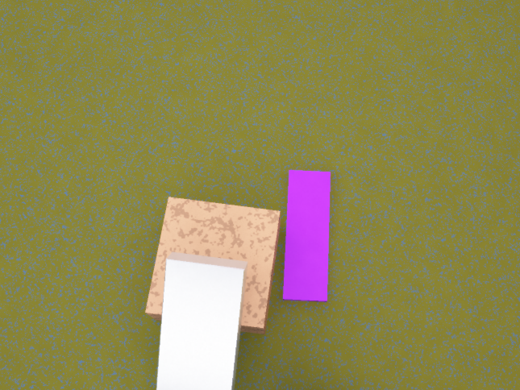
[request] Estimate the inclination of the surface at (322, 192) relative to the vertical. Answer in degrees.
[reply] around 90°
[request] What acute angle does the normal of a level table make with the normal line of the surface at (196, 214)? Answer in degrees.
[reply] around 0°
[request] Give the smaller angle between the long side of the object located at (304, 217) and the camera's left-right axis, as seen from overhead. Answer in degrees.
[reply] around 87°
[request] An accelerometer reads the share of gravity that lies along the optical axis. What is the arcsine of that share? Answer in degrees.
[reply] around 71°
